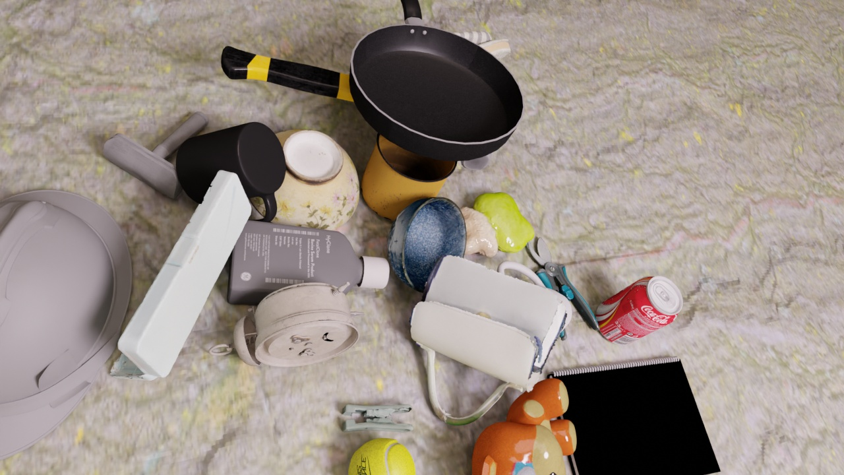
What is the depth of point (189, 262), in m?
0.55
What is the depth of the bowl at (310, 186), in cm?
72.5
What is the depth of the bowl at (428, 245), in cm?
72.5
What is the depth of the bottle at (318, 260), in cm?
67.7
